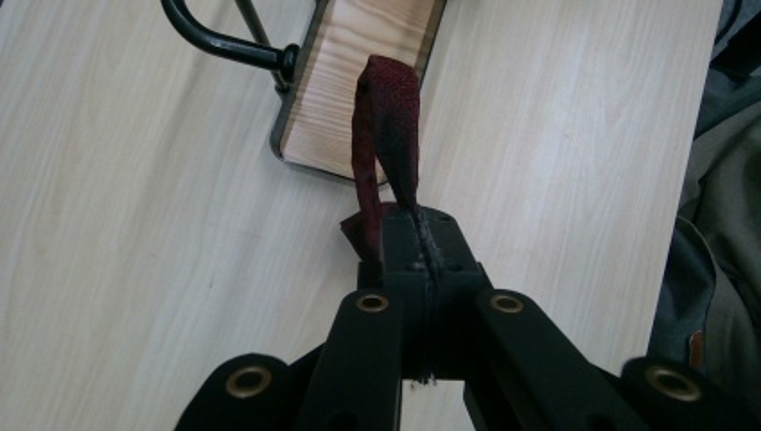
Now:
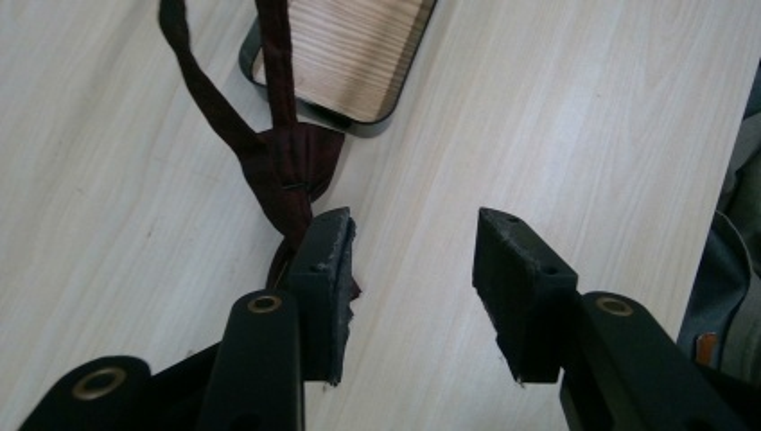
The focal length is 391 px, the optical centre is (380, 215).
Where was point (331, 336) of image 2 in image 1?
on the gripper
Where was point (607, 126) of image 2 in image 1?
[576, 161]
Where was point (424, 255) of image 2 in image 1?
hidden
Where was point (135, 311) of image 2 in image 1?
[205, 348]
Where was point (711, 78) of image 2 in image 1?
[662, 111]
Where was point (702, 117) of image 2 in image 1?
[657, 145]
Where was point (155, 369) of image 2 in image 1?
hidden
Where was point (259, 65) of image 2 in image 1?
[285, 143]
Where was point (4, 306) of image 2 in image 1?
[106, 351]
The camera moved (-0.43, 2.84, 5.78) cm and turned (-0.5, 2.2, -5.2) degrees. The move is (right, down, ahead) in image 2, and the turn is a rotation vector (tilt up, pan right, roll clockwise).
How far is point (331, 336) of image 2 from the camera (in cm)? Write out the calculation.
Match in image 1: it moves with the camera, so can't triangulate
Estimated depth ≈ 7.7 cm
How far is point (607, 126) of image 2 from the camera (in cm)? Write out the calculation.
Match in image 1: (576, 161)
Lens distortion: small
Without the rotation = (576, 161) rotated by (0.5, -2.2, 5.2) degrees = (562, 176)
Shift in y = 176 - 126 = 50 px
Pixels from centre = 176 - 215 = -39 px
Depth = (focal length · move down - pixels from centre · move ahead) / shift = (391 · 2.84 - (-39) · 5.78) / 50 = (1110.44 - (-225.42)) / 50 = 1335.86 / 50 = 26.7 cm
